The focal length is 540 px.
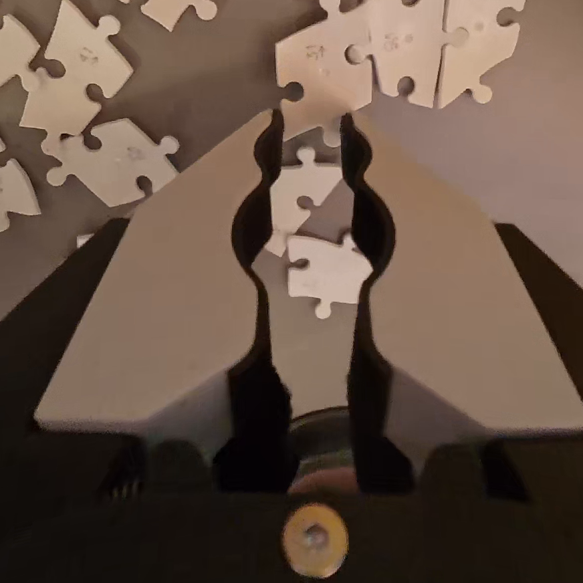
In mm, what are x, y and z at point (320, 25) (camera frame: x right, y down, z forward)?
(8, -76, 140)

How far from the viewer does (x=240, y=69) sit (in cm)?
14.9

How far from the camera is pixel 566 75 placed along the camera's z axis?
150 mm

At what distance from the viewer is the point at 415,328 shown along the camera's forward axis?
0.256ft

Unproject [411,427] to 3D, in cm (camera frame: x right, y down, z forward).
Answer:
(1.6, 1.6, 7.5)

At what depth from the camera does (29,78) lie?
0.480ft

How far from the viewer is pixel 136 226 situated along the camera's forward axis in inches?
3.68

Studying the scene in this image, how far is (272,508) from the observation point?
58mm

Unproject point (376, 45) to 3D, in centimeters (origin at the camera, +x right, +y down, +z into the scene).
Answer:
(2.5, -7.1, 14.3)

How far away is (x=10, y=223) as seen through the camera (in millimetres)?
180

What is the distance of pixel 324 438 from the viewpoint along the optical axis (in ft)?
0.762

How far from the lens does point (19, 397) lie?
71 millimetres
